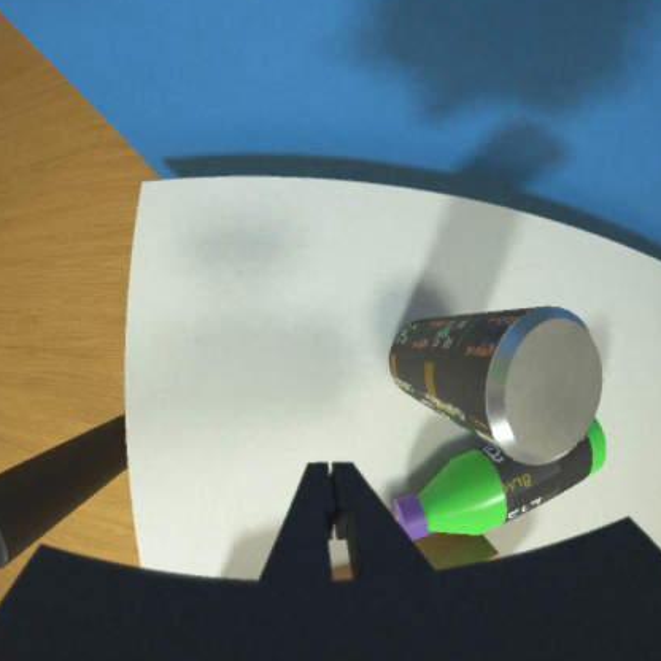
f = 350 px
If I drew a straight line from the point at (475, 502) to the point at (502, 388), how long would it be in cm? 12.3
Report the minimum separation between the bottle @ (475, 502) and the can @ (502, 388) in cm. 3.8
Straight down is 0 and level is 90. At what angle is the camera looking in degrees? 5
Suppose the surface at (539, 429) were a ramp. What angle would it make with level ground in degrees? 0
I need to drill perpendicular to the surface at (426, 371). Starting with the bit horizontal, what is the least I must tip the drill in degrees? 0
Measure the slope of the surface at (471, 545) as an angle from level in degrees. 90
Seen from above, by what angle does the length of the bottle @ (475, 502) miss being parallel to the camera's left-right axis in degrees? 17
